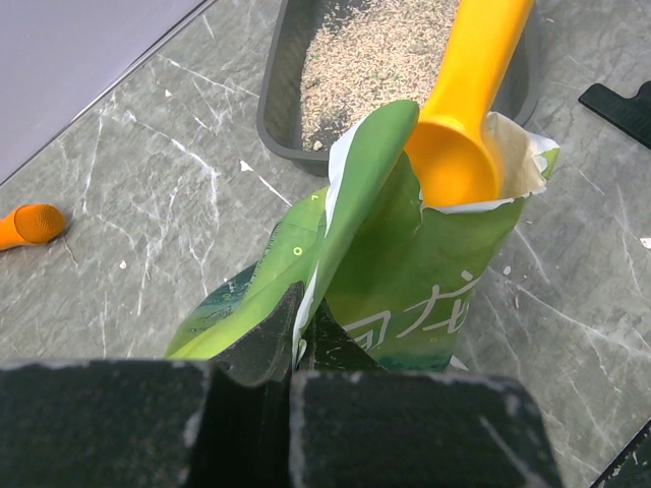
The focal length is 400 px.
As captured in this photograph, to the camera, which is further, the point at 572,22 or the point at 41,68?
the point at 41,68

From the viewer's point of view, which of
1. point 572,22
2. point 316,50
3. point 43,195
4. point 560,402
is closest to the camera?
point 560,402

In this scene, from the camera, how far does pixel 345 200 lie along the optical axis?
0.394 feet

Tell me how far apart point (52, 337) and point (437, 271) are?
0.451m

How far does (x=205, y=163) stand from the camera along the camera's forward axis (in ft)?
1.567

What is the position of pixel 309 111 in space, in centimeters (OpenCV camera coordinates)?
(-1.7, -15.6, 45.9)

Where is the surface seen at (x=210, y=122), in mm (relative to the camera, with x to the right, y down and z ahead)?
(-145, -158, 504)

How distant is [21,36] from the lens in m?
0.513

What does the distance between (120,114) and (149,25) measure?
16.3cm

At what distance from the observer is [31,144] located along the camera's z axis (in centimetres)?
58.9

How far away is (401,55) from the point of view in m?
0.453

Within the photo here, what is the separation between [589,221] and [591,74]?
161 millimetres

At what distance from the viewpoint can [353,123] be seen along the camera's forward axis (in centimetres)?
43.5

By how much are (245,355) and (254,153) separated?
1.336ft

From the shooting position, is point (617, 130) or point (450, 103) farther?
point (617, 130)

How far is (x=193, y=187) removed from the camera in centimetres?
46.8

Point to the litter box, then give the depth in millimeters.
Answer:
(277,92), 427 millimeters

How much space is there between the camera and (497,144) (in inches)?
7.04
